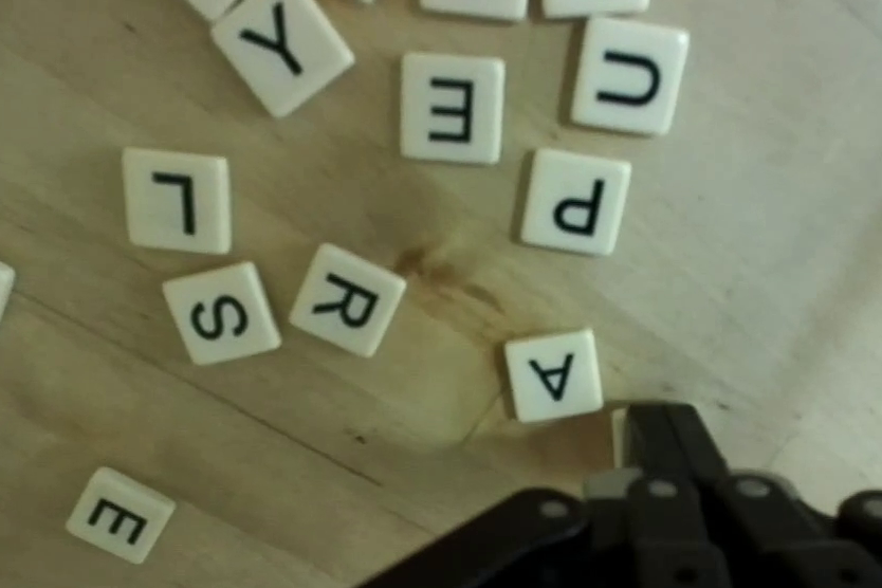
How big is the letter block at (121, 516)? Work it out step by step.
Actual span ≈ 1.9 cm
Edges: (80, 496), (159, 536)
Span in pixels = √((159 − 80)² + (536 − 496)²) = 89 px
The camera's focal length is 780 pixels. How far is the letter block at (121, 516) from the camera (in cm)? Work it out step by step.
Depth = focal length × actual span / span in pixels = 780 × 1.9 / 89 = 16.7 cm
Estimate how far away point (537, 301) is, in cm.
16.2
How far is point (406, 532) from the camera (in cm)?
18.4
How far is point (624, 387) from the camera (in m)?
0.171
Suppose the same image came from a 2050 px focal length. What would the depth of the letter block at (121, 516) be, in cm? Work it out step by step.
Depth = focal length × actual span / span in pixels = 2050 × 1.9 / 89 = 43.8 cm
